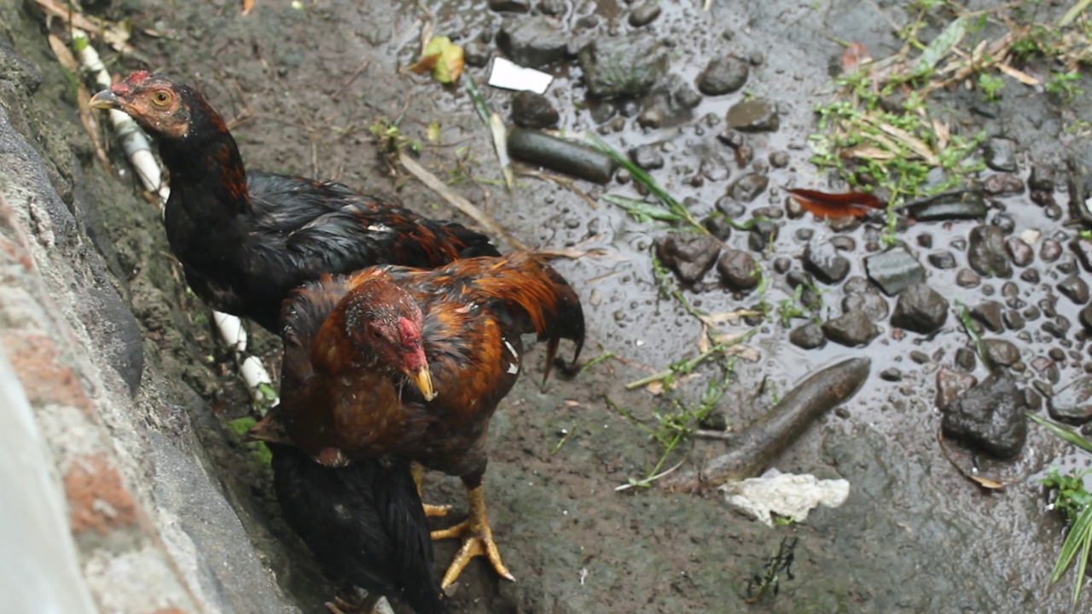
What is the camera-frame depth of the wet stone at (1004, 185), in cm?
478.1
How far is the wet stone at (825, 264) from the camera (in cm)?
462.9
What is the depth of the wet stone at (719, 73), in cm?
511.3
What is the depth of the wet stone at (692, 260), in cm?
463.7
